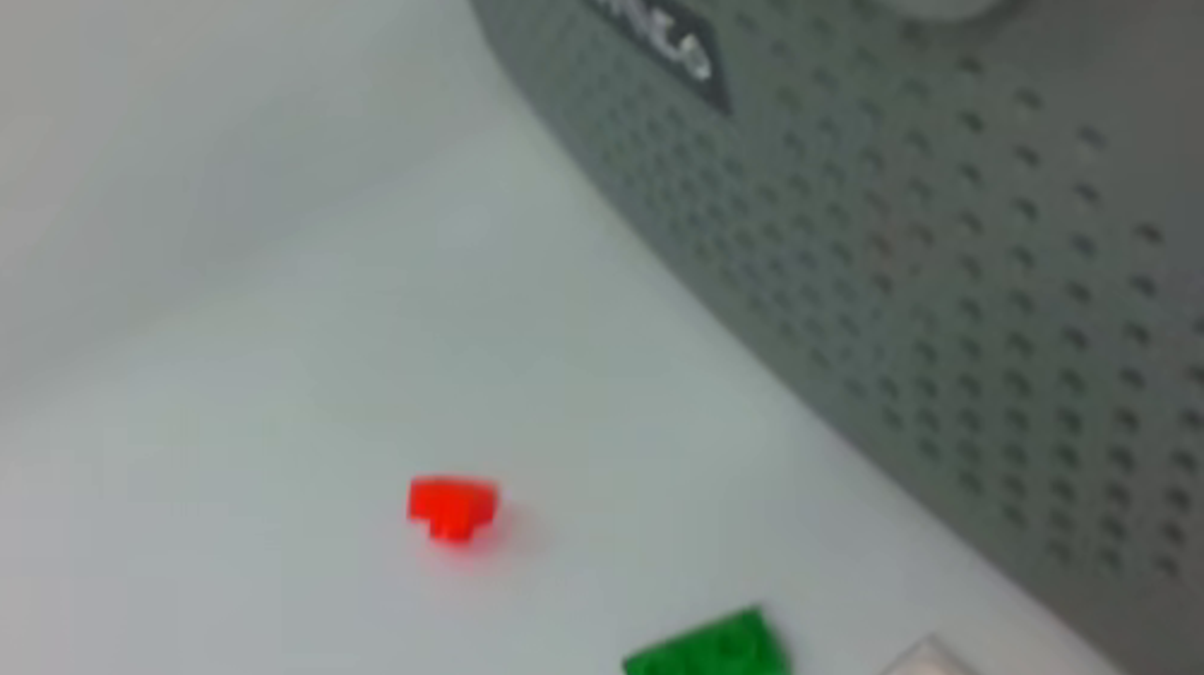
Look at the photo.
Question: How far does the red block extend at its longest?
Answer: I'd say 2.0 cm.

Question: How wide is the red block from the gripper's point of view?
Answer: Looks like 1.4 cm.

